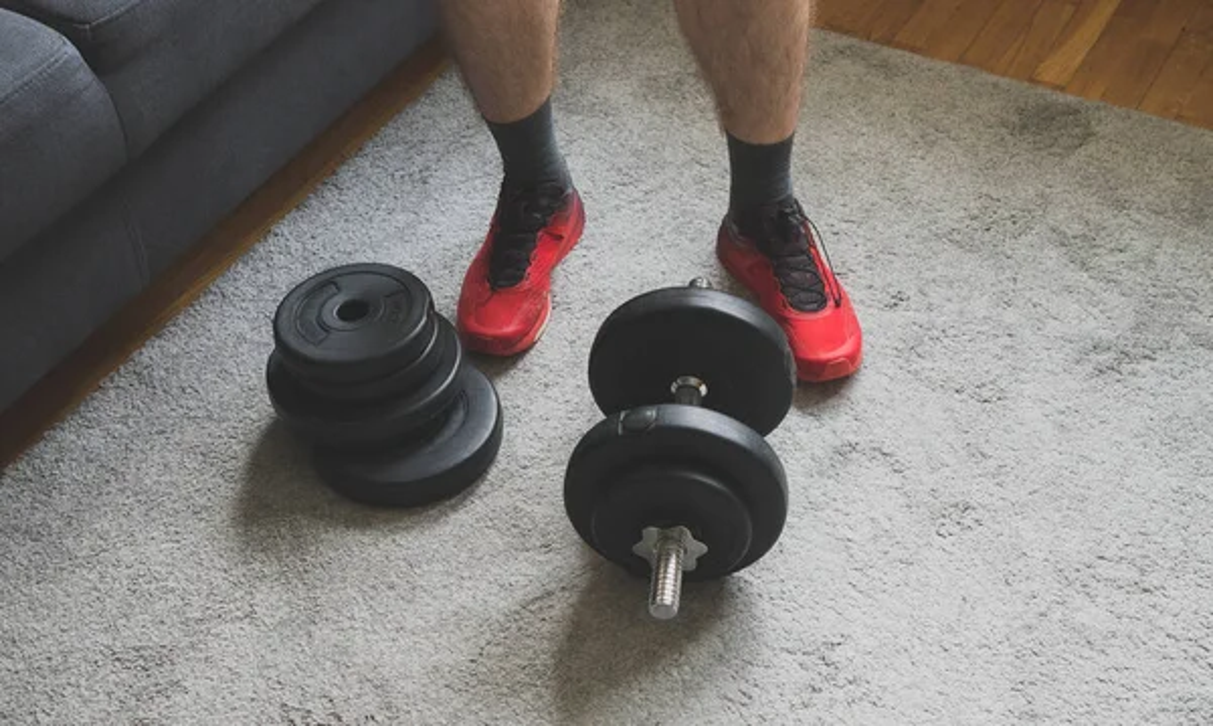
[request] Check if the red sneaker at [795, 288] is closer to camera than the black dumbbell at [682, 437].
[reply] No
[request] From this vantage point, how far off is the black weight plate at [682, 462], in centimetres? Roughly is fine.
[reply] 205 centimetres
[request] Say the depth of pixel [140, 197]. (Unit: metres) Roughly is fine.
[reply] 2.43 metres
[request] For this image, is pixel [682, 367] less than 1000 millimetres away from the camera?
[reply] No
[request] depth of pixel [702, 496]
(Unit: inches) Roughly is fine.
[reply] 81 inches
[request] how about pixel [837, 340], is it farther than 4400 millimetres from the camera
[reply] No
